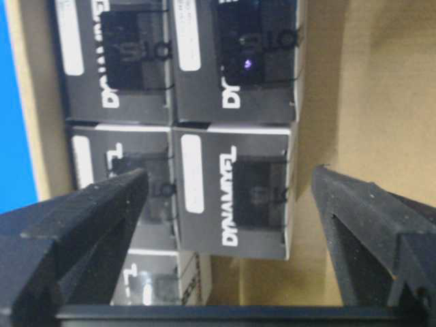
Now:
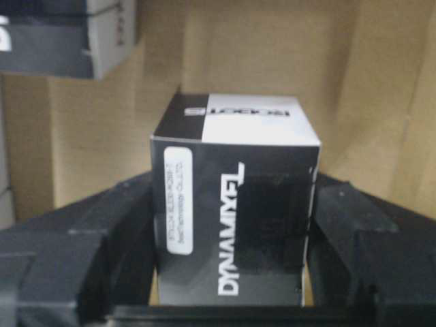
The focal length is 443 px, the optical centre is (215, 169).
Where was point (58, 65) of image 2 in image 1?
[271, 114]
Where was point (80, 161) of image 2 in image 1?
hidden
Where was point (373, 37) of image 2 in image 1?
out of view
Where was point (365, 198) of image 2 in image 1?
on the gripper
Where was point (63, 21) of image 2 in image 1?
[275, 85]
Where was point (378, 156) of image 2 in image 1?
out of view
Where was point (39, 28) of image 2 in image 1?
[259, 91]
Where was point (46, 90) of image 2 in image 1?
hidden
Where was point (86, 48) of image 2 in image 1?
[290, 101]
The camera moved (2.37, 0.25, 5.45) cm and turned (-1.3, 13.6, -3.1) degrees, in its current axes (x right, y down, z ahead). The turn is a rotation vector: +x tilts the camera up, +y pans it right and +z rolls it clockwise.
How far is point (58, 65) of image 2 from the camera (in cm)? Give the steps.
Match in image 1: (271, 114)
Lens distortion: small
Corrected for the turn = (271, 114) rotated by (1.3, -13.6, 3.1) degrees = (169, 104)
Shift in x = 169 - 58 = 111 px
Pixels from centre = 169 - 215 = -46 px
Depth = (focal length · move right - pixels from centre · move ahead) / shift = (443 · 2.37 - (-46) · 5.45) / 111 = (1049.91 - (-250.7)) / 111 = 1300.61 / 111 = 11.7 cm
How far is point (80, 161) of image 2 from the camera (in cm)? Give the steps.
Match in image 1: hidden, so can't triangulate
Depth by eye ≈ 18.8 cm
